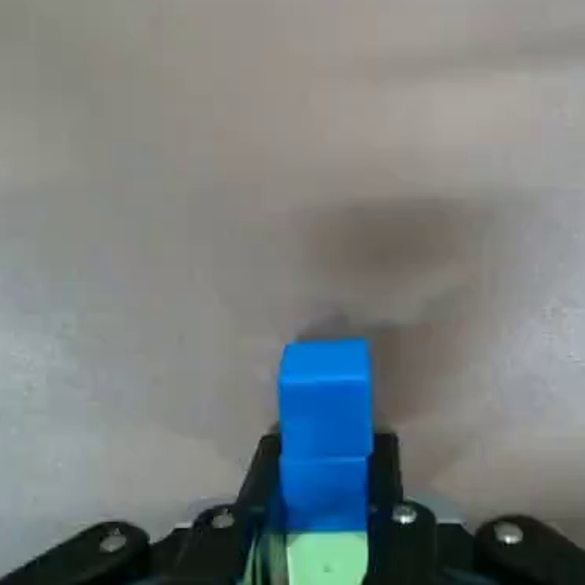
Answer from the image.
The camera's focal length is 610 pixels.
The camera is 14.1 cm above the table.
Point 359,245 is 0.0 cm above the table.
